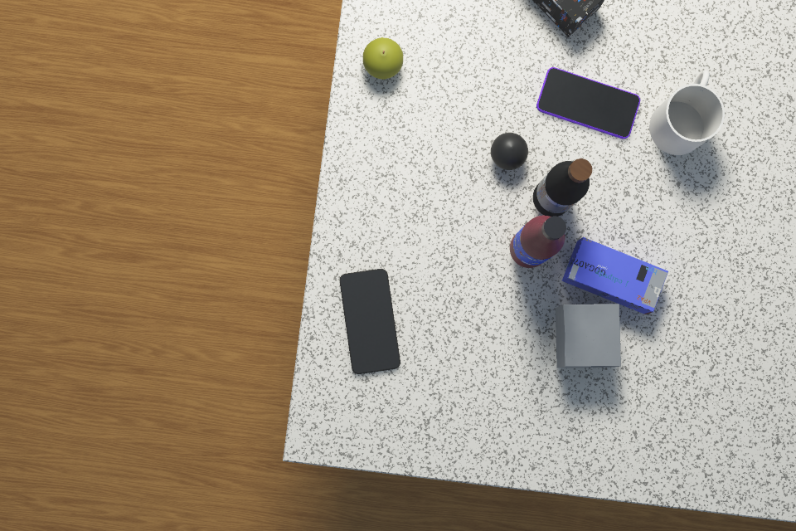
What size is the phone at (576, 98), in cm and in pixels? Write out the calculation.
Actual size ≈ 14.9 cm
Edge pixels: (542, 87), (634, 118)
Apparent size = √((634 − 542)² + (118 − 87)²) = 97 px
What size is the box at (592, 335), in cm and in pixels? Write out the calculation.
Actual size ≈ 9.1 cm
Edge pixels: (556, 336), (619, 335)
Apparent size = √((619 − 556)² + (336 − 335)²) = 63 px
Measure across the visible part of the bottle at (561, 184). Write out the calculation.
Actual size ≈ 5.8 cm
Edge pixels: (548, 171), (578, 201)
Apparent size = √((578 − 548)² + (201 − 171)²) = 42 px
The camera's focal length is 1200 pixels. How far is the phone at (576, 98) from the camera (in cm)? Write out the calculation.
Depth = focal length × actual size ÷ apparent size = 1200 × 14.9 ÷ 97 = 184.3 cm
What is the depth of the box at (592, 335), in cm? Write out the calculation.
Depth = focal length × actual size ÷ apparent size = 1200 × 9.1 ÷ 63 = 173.3 cm
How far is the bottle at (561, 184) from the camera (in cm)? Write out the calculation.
Depth = focal length × actual size ÷ apparent size = 1200 × 5.8 ÷ 42 = 165.7 cm
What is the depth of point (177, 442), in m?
2.44
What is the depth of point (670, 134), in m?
1.77
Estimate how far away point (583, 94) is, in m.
1.84
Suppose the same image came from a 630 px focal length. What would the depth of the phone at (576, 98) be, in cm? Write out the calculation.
Depth = focal length × actual size ÷ apparent size = 630 × 14.9 ÷ 97 = 96.8 cm
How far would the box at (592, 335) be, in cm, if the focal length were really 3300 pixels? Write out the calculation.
Depth = focal length × actual size ÷ apparent size = 3300 × 9.1 ÷ 63 = 476.7 cm
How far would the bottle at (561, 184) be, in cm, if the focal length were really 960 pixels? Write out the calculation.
Depth = focal length × actual size ÷ apparent size = 960 × 5.8 ÷ 42 = 132.6 cm
